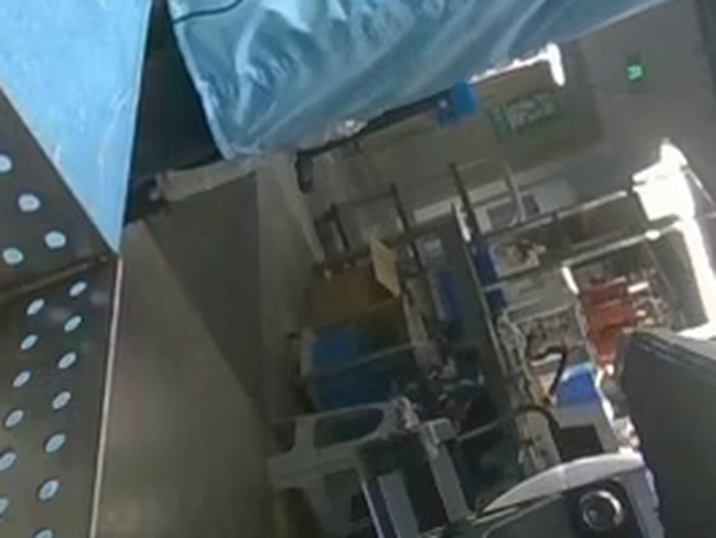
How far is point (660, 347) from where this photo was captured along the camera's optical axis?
0.349ft

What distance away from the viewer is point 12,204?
296 mm

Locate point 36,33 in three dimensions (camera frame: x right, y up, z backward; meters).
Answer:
(-0.135, 0.099, -0.432)

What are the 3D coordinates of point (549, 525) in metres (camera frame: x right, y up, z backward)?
(0.022, -0.030, -0.129)

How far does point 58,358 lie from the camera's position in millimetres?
285

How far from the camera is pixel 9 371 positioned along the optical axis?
0.933 ft

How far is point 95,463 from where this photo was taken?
0.25 m

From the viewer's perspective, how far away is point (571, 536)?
0.13 m

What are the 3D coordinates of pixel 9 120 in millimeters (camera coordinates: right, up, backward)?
(-96, 41, -281)

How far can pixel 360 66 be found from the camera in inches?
51.47

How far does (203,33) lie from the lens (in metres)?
1.31

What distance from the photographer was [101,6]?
53.2 centimetres
